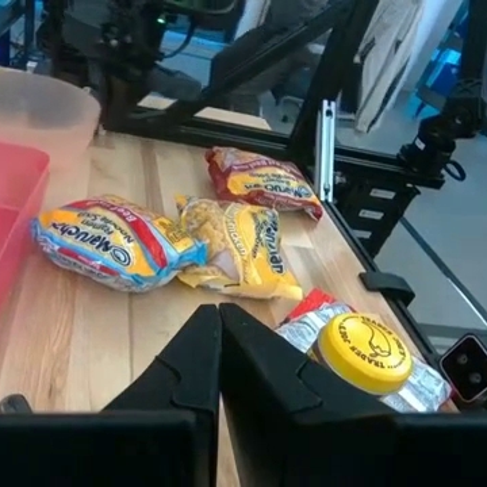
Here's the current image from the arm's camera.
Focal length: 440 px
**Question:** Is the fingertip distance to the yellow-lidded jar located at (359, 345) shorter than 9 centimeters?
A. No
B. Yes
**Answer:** A.

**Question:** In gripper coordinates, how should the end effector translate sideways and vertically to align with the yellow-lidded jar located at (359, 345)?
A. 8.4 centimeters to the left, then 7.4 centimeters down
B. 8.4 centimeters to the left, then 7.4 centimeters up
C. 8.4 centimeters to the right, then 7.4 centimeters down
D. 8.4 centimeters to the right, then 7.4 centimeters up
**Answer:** C.

